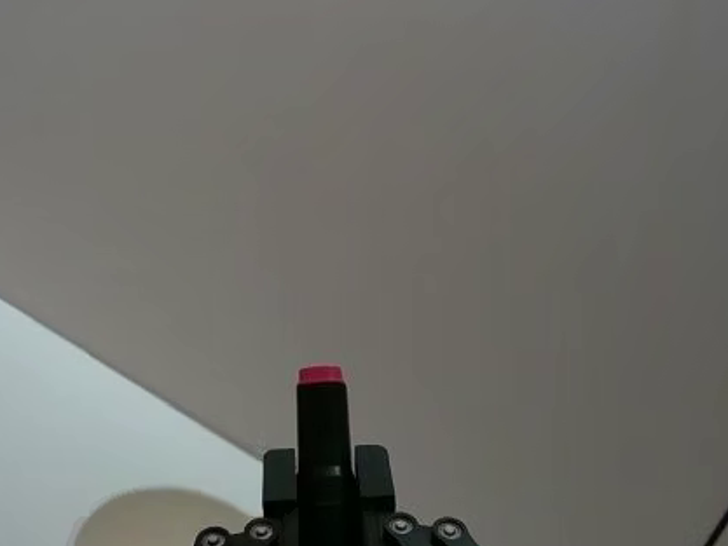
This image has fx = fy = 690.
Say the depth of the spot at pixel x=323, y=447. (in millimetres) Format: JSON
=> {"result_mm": 152}
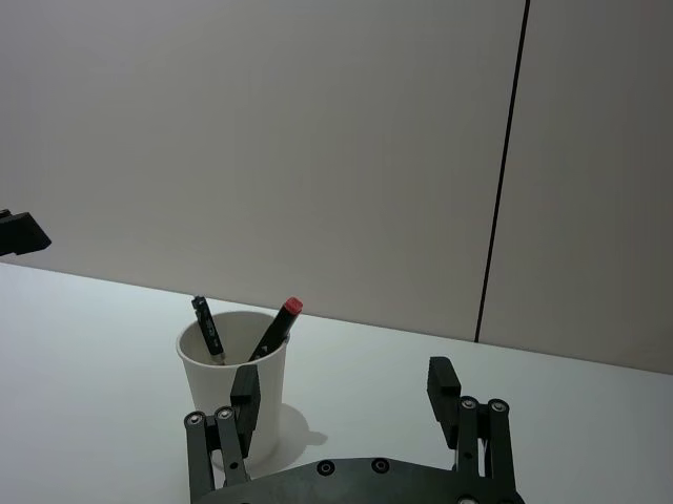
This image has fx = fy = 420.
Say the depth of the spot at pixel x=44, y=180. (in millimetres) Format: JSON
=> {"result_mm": 657}
